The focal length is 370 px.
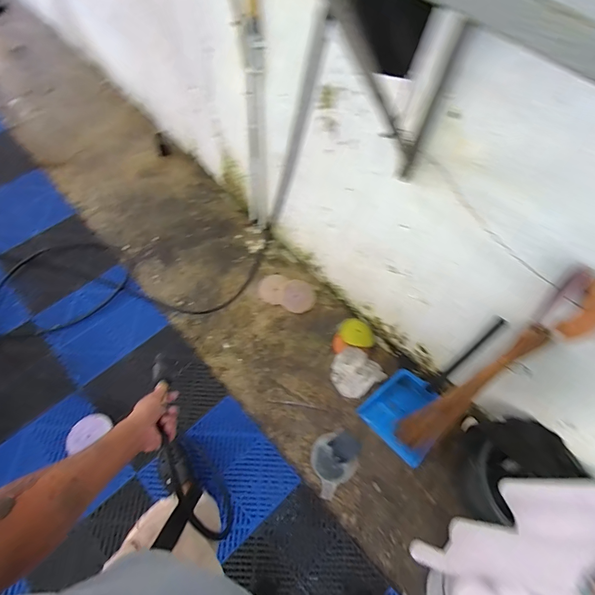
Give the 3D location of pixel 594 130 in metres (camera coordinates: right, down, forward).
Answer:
(0.533, -0.299, 0.663)

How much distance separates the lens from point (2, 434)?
4.759 feet

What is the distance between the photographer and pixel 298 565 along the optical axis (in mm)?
1147

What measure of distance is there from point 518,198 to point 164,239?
1.464 meters

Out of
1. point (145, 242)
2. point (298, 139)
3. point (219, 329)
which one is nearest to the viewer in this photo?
point (298, 139)

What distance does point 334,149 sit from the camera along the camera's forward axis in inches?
43.56

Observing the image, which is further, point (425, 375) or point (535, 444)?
point (425, 375)

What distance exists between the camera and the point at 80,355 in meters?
1.486

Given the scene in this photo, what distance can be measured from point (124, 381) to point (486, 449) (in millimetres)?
1307

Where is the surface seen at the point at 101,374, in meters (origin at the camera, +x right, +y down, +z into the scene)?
(-0.768, 0.301, 1.447)

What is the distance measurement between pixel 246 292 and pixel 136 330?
48.1cm

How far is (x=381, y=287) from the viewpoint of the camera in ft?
4.336

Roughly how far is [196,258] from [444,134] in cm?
127.0

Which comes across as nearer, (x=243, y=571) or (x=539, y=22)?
(x=539, y=22)

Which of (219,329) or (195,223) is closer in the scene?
(219,329)

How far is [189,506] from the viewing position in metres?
0.678

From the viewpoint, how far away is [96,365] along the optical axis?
1.460 metres

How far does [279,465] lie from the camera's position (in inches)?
50.42

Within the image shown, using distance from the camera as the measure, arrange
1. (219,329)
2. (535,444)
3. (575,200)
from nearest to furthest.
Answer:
(575,200) → (535,444) → (219,329)

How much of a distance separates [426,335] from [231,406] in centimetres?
75.1

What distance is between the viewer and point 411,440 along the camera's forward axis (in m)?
1.243

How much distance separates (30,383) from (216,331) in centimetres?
72.9

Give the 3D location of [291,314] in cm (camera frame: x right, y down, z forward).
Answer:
(-2.6, 7.0, 157.1)
